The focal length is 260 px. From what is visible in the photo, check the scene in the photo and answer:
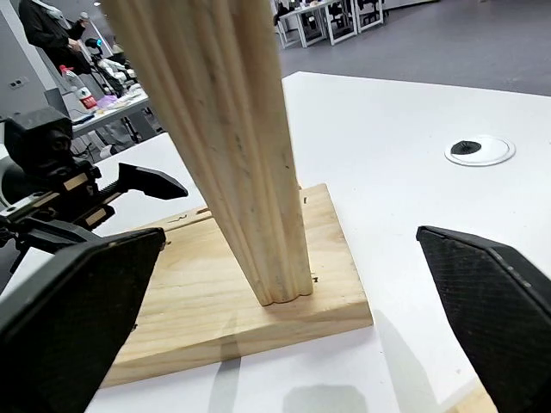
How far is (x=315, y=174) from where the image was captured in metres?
0.329

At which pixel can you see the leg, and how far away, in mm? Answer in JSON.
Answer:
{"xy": [232, 146], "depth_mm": 86}

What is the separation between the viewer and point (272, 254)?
131mm

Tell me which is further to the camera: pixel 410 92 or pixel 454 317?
pixel 410 92

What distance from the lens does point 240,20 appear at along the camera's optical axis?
0.061m

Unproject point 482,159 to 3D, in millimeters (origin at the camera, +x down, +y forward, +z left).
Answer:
(-57, 247, -184)

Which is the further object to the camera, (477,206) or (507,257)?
(477,206)

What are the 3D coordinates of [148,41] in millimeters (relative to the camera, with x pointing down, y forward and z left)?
(-42, 61, 32)

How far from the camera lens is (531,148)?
9.30 inches

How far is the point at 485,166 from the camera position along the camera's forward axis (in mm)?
240

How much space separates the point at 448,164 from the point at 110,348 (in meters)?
0.293

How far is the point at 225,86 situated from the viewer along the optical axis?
72mm

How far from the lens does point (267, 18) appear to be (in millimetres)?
62

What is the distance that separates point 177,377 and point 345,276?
0.134 m

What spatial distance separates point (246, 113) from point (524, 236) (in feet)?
0.664

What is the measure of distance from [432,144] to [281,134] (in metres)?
0.270

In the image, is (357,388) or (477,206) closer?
(357,388)

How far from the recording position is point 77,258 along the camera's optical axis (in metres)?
0.060
